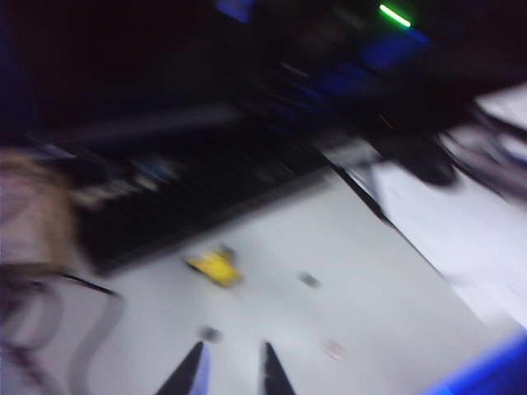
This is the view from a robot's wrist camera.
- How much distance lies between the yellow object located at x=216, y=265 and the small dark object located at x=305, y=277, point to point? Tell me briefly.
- ~12.2cm
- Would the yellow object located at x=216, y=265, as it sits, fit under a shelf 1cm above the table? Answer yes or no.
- No.
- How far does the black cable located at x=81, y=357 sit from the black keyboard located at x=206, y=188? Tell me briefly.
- I get 30.2cm.
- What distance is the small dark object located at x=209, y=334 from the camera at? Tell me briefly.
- Roughly 43.5cm.
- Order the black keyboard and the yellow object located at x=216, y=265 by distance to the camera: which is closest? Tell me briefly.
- The closer one is the yellow object.
